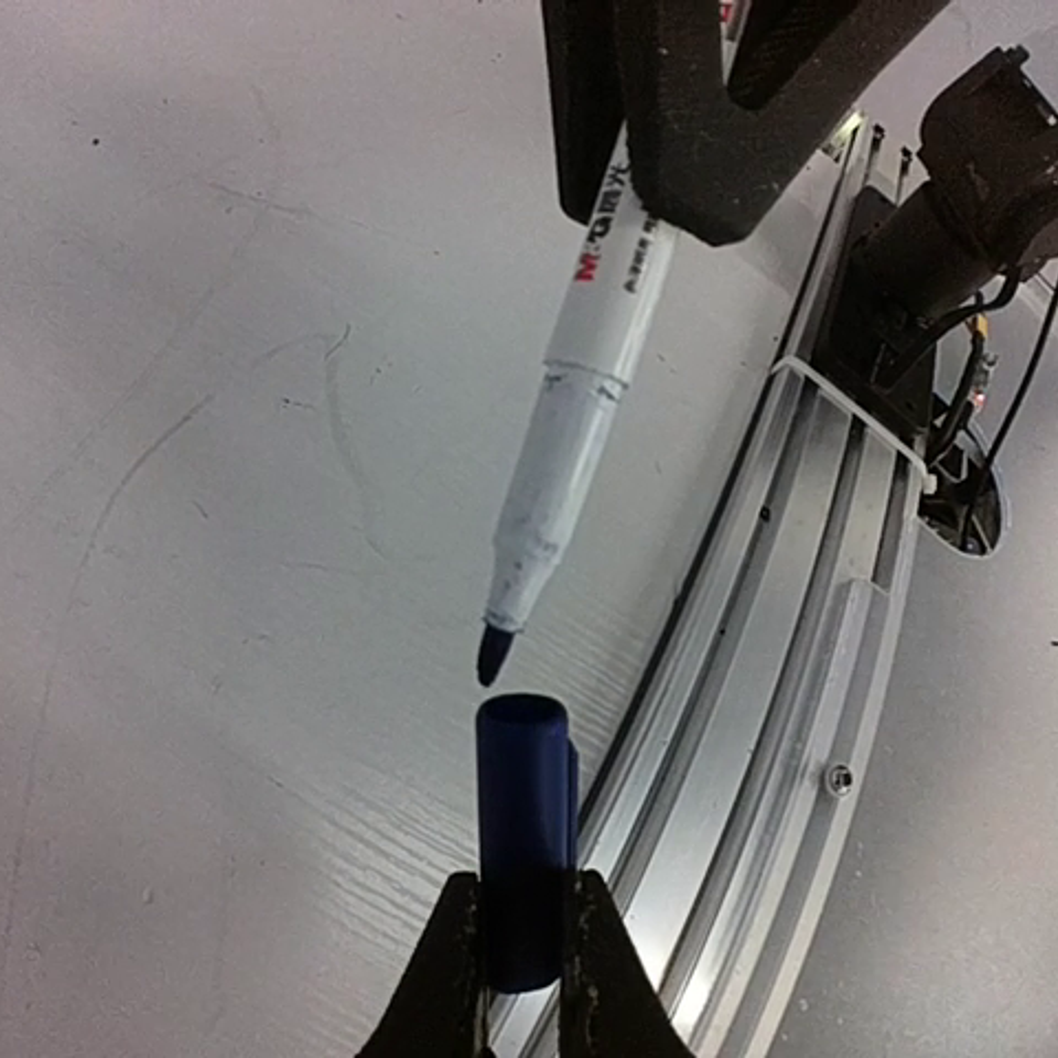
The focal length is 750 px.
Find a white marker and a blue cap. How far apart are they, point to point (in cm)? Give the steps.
White marker: at (569, 419), depth ≈ 7.8 cm
Blue cap: at (523, 849), depth ≈ 8.5 cm
Gap in the image plane ≈ 5.1 cm
Depth gap = 8.5 - 7.8 = 0.7 cm
Straight-line distance = √(gap in the image plane² + depth gap²) = √(5.1² + 0.7²) = 5.1 cm
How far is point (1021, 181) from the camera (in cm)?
26.1
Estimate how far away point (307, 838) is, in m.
0.18
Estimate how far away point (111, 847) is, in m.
0.16
